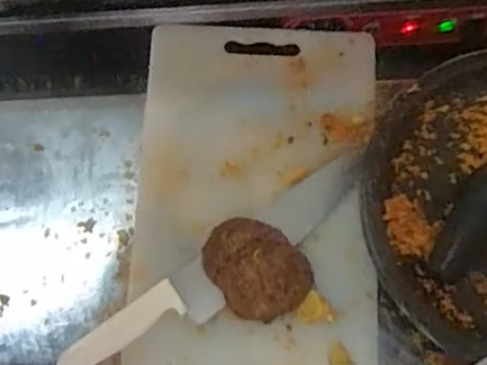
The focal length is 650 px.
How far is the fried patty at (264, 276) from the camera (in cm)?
58.9
